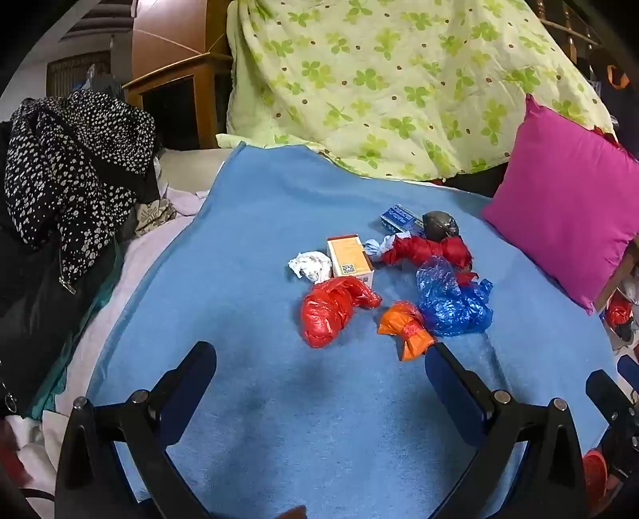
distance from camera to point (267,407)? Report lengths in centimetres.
about 21.8 centimetres

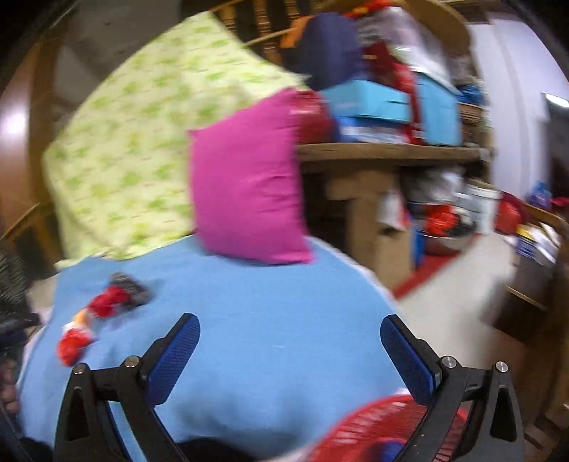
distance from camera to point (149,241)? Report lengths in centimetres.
about 85.5 centimetres

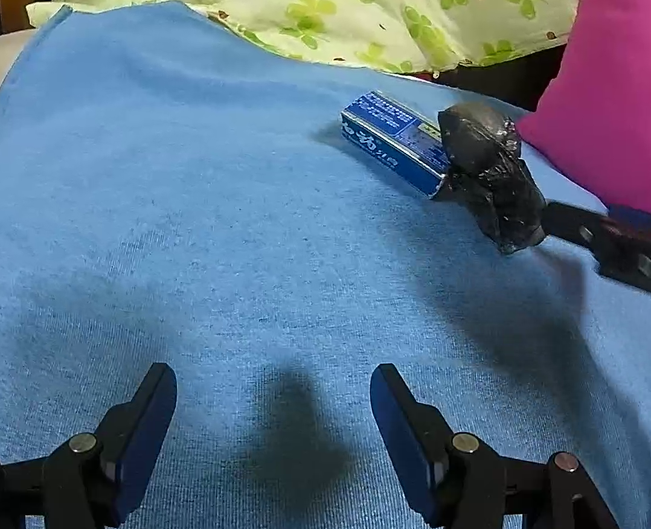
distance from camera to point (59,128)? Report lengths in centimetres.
about 27.5 centimetres

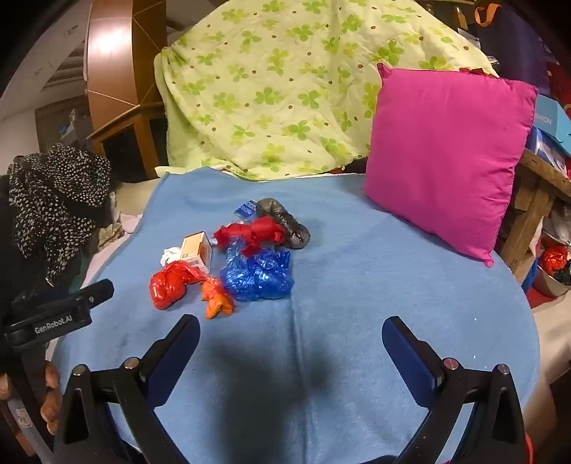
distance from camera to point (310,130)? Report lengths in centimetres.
about 82.8 centimetres

